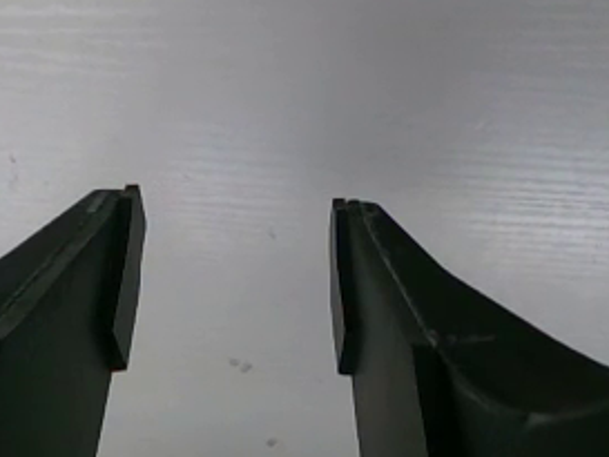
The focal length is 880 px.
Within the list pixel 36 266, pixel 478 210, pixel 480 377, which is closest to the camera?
pixel 480 377

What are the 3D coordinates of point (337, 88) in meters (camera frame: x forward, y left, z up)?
(0.311, -0.012, 0.050)

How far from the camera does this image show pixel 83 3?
29.1 centimetres

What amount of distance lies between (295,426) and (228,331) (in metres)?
0.054

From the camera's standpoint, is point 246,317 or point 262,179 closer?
point 262,179

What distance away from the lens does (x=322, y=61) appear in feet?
1.004

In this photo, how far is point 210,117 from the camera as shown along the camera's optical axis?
12.30 inches

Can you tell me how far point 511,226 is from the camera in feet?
1.117

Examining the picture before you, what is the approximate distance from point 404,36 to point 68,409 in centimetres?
21.9

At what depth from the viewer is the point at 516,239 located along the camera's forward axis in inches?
13.51

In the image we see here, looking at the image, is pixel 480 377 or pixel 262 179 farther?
pixel 262 179

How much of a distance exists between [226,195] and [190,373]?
0.263 ft

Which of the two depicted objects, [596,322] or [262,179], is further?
[596,322]

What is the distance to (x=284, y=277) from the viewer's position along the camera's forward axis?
34.4 centimetres

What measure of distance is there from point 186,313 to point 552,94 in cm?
16.1

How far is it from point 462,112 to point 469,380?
0.255m

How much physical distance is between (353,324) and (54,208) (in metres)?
0.216

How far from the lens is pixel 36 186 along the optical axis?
12.60 inches

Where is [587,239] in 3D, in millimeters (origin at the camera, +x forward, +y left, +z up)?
(345, -109, -4)

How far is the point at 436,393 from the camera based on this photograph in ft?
0.244

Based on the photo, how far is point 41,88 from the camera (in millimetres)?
303

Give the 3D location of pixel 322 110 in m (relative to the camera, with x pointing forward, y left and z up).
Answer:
(0.314, -0.006, 0.043)

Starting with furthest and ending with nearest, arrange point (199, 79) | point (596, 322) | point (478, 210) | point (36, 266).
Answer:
point (596, 322) → point (478, 210) → point (199, 79) → point (36, 266)
